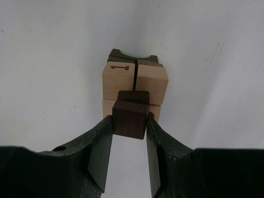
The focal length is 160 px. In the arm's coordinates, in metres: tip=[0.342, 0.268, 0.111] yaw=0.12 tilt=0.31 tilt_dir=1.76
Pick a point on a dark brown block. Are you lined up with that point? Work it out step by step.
Dark brown block: at (130, 113)
Spot straight below the gripper: (129, 118)
Offset right in the image ~ 0.002 m
Offset up in the image ~ 0.011 m
Image right, in the arm's axes = (cos(yaw), sin(yaw)) = (cos(0.12), sin(0.12)) = (0.993, 0.120)
Image up, in the arm's axes = (-sin(yaw), cos(yaw)) = (-0.120, 0.993)
Move = offset right * image right + offset up * image up = 0.002 * (0.993, 0.120) + 0.011 * (-0.120, 0.993) = (0.001, 0.011) m
New position = tip + move = (0.342, 0.268) + (0.001, 0.011) = (0.343, 0.279) m
Length of the move = sqrt(0.001**2 + 0.011**2) = 0.011 m
Lined up (within 0.02 m)? 0.011 < 0.02, so yes
